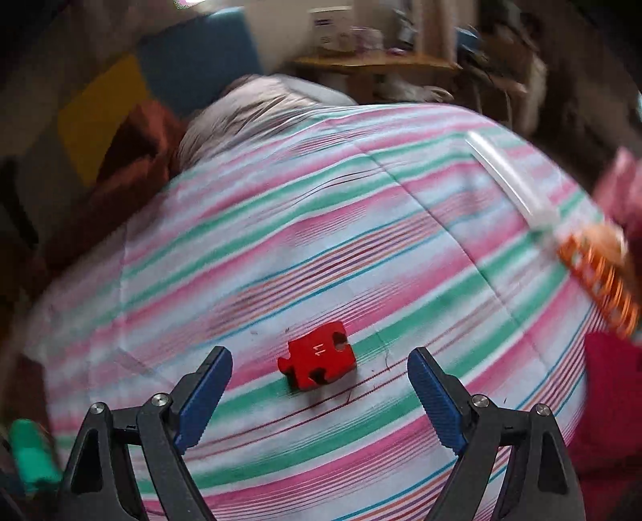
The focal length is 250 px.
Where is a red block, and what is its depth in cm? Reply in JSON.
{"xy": [322, 355], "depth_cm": 14.3}
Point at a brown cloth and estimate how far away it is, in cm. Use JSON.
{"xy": [139, 163], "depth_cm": 25.5}
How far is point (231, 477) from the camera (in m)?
0.12
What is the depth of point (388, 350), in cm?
15.4
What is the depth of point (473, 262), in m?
0.17
